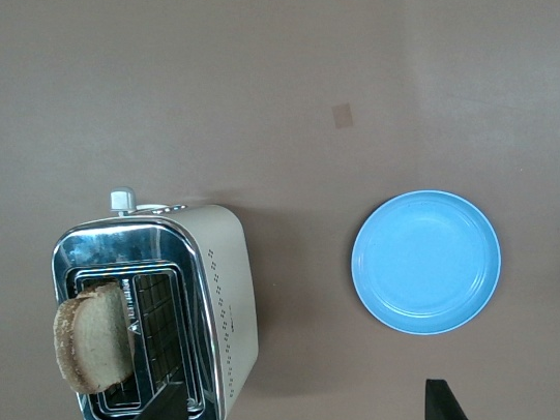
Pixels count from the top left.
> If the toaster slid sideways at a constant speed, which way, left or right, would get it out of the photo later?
right
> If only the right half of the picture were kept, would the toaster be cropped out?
yes
